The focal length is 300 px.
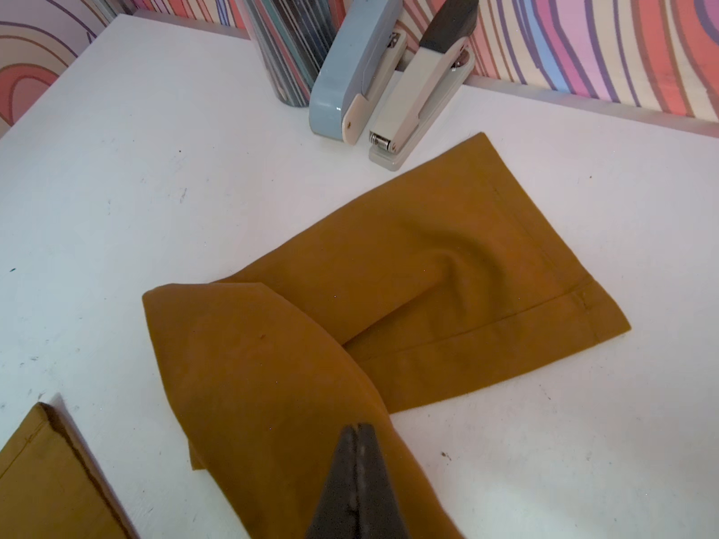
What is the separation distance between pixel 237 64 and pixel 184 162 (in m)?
0.14

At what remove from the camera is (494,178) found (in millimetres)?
262

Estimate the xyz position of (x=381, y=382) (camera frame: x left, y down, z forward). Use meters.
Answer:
(-0.016, 0.076, 0.217)

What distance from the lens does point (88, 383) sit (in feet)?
0.83

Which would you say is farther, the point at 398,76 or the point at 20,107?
the point at 20,107

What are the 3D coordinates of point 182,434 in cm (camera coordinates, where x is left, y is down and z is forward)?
(13.2, 11.4, 22.6)

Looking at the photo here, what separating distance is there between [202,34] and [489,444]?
548 mm

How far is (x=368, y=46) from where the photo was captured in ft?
0.88

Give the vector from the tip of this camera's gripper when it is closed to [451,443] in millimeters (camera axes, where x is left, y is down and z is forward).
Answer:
(-59, 56, 103)

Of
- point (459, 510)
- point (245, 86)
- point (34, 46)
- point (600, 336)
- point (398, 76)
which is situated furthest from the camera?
point (34, 46)

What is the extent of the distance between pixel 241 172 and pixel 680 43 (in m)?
0.40

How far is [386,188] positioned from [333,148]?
0.238 feet

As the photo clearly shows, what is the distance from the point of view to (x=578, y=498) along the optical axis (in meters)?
0.18

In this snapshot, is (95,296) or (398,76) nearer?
(95,296)

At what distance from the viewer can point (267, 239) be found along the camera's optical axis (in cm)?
27.7

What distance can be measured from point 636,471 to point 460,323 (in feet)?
0.41

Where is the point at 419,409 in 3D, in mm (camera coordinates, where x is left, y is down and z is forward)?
(-41, 91, 208)

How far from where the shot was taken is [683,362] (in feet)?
0.64

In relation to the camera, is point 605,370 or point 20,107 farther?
point 20,107

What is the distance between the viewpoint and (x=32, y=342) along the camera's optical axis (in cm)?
27.7

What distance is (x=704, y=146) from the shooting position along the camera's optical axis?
0.813ft

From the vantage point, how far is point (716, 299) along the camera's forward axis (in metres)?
0.20

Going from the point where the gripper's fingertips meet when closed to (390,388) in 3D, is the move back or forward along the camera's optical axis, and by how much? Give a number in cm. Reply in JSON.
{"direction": "forward", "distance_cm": 11.9}

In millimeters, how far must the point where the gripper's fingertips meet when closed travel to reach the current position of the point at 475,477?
138

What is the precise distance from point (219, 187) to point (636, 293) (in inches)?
14.44

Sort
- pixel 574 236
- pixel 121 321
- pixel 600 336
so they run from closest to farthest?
pixel 600 336
pixel 574 236
pixel 121 321

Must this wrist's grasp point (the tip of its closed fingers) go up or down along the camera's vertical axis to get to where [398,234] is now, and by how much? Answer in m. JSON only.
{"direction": "up", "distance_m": 0.078}
